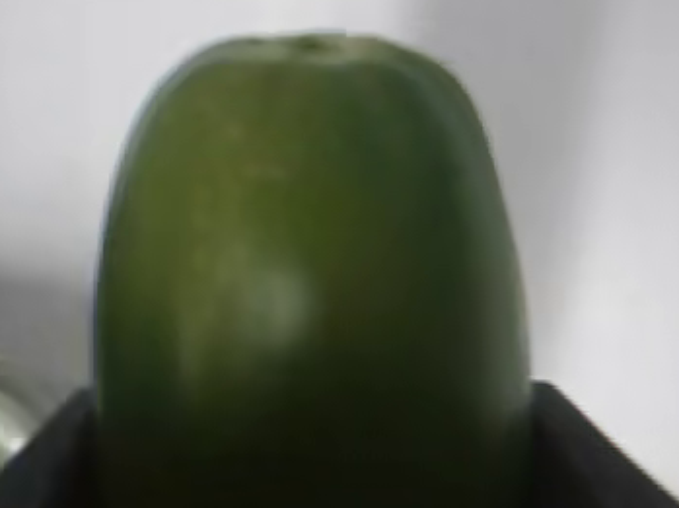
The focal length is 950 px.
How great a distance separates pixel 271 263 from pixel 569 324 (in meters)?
0.189

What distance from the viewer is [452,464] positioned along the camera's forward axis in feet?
0.315

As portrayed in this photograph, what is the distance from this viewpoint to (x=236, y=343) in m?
0.090

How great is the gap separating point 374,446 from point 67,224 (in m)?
0.219

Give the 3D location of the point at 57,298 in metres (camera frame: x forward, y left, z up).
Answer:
(0.295, 0.088, -0.014)

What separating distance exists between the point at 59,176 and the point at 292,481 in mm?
218

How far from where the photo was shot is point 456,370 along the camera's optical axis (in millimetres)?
97

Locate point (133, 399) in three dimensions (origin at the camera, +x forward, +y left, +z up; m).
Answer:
(0.096, 0.021, -0.015)

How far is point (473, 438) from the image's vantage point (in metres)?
0.098

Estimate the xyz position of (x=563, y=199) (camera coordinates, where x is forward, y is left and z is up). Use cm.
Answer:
(25.8, -6.0, 1.5)

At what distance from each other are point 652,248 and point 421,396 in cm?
17.9

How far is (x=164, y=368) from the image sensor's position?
9.3 cm

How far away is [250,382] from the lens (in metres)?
0.090

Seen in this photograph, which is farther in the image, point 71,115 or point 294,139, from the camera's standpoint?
point 71,115

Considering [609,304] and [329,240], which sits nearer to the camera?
[329,240]

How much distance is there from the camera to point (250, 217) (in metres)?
0.090

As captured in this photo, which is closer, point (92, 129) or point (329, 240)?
point (329, 240)

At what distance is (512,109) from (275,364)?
0.182 metres

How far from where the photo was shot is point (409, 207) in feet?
0.311

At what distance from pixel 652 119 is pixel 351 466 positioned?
186mm

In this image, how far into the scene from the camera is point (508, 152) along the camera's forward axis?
0.850 ft
